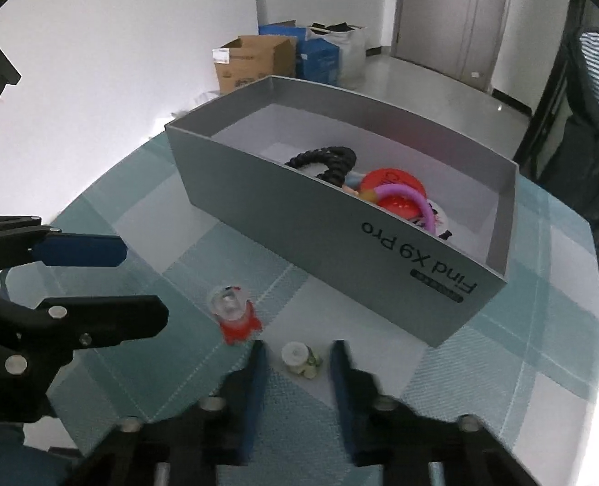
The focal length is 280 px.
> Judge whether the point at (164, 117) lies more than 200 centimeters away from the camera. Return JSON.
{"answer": false}
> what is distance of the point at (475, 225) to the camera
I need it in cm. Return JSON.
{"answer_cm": 16.1}
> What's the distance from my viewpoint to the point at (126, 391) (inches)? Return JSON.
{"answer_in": 4.2}
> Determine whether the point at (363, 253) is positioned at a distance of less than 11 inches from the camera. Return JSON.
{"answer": true}
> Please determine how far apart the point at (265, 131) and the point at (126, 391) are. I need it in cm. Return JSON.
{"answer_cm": 20.4}
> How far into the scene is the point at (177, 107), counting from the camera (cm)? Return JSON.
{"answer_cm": 92.5}
